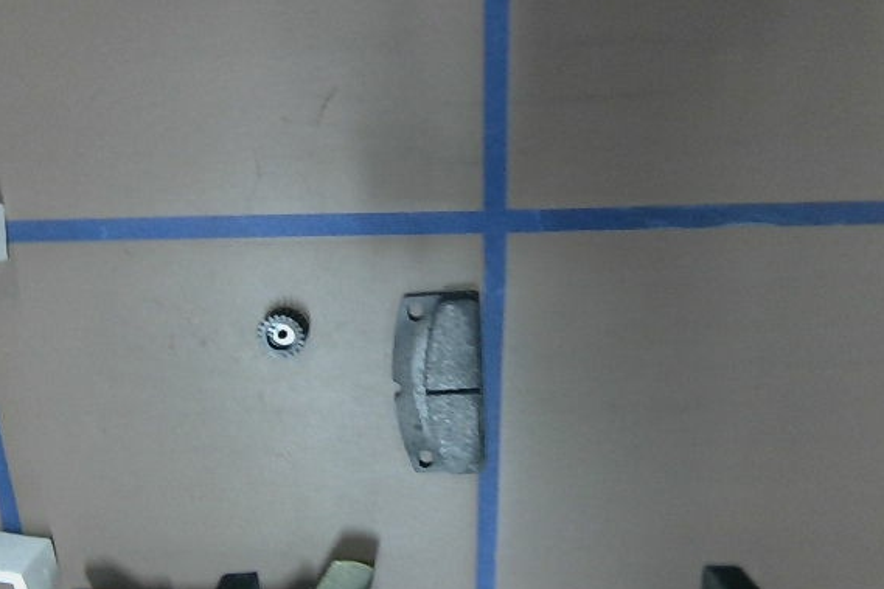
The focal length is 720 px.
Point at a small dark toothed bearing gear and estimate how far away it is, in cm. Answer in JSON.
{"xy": [283, 331], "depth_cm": 32.7}
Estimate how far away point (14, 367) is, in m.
0.338
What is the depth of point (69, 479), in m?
0.357
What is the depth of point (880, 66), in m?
0.287
